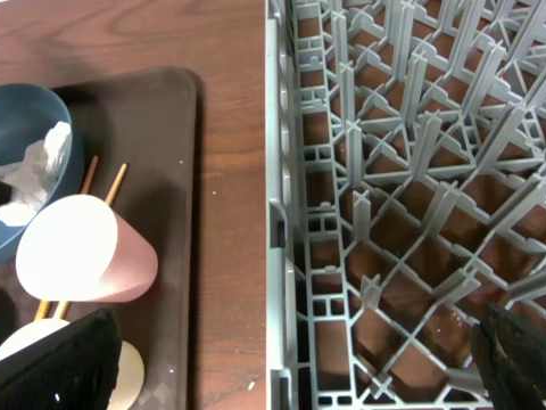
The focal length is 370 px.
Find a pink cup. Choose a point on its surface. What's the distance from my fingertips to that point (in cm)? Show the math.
Where the fingertips would meet: at (290, 339), depth ≈ 9.5 cm
Pink cup: at (85, 257), depth ≈ 25.2 cm
Ahead = object depth - fingertip depth = 25.2 - 9.5 = 15.7 cm
Right of the fingertips ≈ -14.1 cm
Down from the fingertips ≈ 0.3 cm
Total distance = √(ahead² + right² + down²) = √(15.7² + (-14.1)² + 0.3²) = 21.1 cm
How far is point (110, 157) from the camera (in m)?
0.388
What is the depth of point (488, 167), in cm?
29.9
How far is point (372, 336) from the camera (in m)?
0.280
